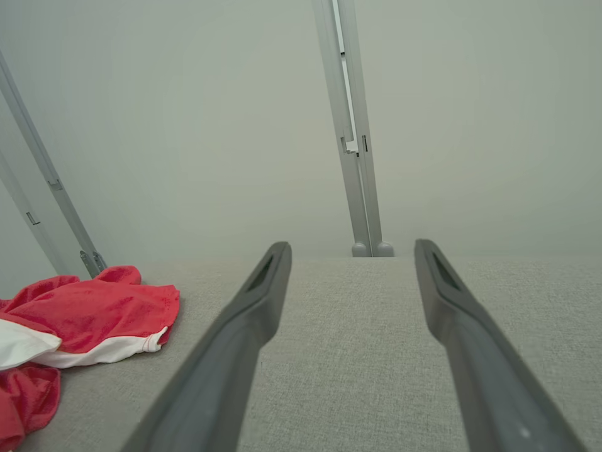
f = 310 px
The surface at (137, 225) has a depth from the camera of 1.076 m.
The garment seen at (83, 308) has a depth from the camera of 0.387 m.
The surface at (327, 90) has a depth from the camera of 0.660 m.
The surface at (542, 120) has a depth from the camera of 0.513 m.
The surface at (170, 189) has a depth from the camera of 0.953 m.
The surface at (45, 303) has a depth from the camera of 0.386 m.
Along the camera's viewing axis, the surface at (16, 255) is 0.858 m out.
The real-world distance between the surface at (224, 381) and the garment seen at (83, 308) is approximately 0.400 m.
